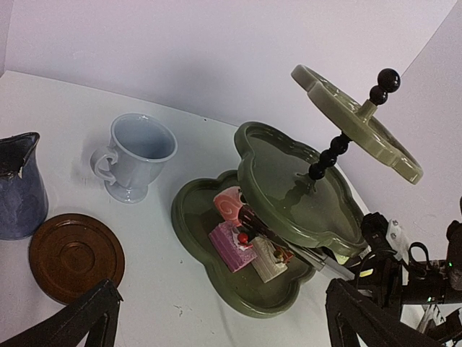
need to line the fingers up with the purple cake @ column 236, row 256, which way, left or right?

Going by the photo, right.

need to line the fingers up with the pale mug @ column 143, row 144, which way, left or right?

Going by the photo, left.

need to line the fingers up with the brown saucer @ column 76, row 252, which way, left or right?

Going by the photo, left.

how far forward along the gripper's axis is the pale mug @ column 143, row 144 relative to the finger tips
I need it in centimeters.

24.4 cm along the approach axis.

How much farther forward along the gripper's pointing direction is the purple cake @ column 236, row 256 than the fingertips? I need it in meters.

The purple cake @ column 236, row 256 is 0.173 m ahead.

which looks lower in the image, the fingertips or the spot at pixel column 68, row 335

In the image, the spot at pixel column 68, row 335 appears lower than the fingertips.

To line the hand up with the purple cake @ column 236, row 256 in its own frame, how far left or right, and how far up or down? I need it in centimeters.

It's 1.6 cm right and 15.0 cm down in the gripper's frame.

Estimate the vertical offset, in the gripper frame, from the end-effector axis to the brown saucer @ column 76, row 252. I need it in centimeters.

It's 9.1 cm down in the gripper's frame.

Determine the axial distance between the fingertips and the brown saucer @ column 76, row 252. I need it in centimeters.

I'd say 10.3 cm.

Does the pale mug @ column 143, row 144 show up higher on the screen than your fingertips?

Yes.

